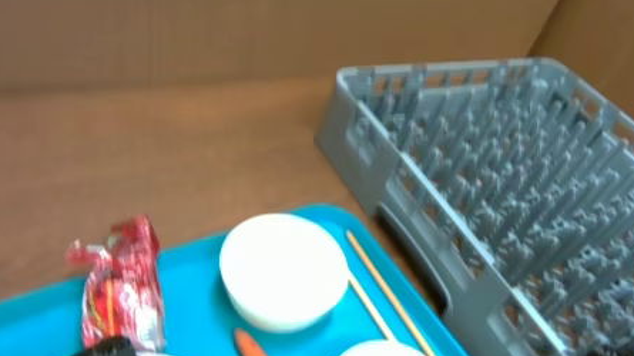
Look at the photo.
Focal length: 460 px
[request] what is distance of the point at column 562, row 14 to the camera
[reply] Around 97.0 centimeters
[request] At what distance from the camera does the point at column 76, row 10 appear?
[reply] Around 56.9 centimeters
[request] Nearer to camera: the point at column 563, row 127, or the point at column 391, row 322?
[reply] The point at column 391, row 322
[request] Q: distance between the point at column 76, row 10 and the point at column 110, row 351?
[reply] Around 58.2 centimeters
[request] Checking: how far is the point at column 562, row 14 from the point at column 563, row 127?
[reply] Around 35.8 centimeters
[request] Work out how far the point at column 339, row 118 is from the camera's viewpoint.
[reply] Around 60.9 centimeters
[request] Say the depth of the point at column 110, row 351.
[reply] Around 8.8 centimeters
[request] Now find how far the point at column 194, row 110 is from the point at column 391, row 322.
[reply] Around 39.1 centimeters
